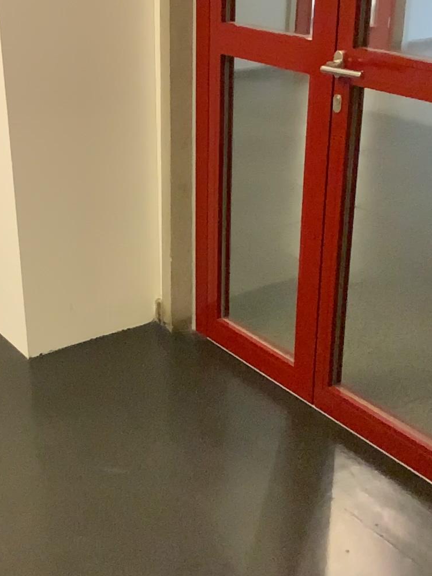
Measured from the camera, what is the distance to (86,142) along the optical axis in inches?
118

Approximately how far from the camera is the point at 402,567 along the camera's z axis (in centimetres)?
222

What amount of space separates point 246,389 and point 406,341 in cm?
66

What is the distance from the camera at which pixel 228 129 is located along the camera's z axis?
118 inches

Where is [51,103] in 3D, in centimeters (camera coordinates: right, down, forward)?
(-52, -58, 286)

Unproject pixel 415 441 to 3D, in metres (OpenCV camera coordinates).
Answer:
(0.54, 0.42, 2.55)

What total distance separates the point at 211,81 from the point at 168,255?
0.68m

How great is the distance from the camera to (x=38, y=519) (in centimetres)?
235

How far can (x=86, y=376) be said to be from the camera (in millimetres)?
3026

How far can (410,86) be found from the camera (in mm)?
2248

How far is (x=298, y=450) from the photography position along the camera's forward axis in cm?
267

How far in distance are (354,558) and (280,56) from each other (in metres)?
1.38

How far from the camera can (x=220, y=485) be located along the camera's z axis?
8.24 ft

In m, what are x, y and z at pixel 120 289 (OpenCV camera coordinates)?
(-0.34, 0.01, 3.27)

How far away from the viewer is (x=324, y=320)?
2.75 metres
